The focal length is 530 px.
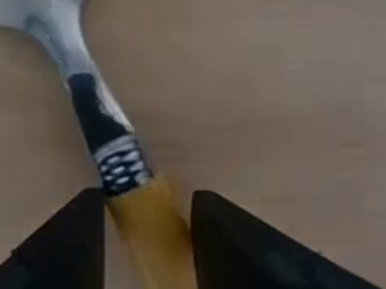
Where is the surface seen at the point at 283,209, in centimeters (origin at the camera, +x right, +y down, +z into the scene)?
(2.1, 1.5, 13.3)

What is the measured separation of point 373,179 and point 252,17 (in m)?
0.049

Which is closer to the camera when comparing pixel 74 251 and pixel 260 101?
pixel 74 251

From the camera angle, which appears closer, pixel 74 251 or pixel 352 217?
pixel 74 251

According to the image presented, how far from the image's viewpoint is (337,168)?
0.133 meters

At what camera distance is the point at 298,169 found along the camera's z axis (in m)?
0.131

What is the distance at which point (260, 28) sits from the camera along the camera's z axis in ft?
0.400

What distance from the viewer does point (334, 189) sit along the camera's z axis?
5.30 inches

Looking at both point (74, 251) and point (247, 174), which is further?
point (247, 174)

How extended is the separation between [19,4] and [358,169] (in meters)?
0.087

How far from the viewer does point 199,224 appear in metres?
0.098

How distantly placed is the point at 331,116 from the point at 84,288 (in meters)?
0.078

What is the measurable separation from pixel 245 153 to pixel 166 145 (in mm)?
19

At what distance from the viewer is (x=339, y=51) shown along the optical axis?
0.126 metres

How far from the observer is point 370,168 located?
0.441 feet

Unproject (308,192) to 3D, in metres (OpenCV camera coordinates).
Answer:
(0.027, 0.011, 0.133)

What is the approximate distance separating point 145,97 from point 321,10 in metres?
0.044

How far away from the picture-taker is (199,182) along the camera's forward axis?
0.128m

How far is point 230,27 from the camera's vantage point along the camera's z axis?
0.396 ft

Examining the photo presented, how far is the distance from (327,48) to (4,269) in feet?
0.290

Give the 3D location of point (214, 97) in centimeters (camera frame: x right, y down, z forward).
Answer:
(0.4, -1.1, 12.4)
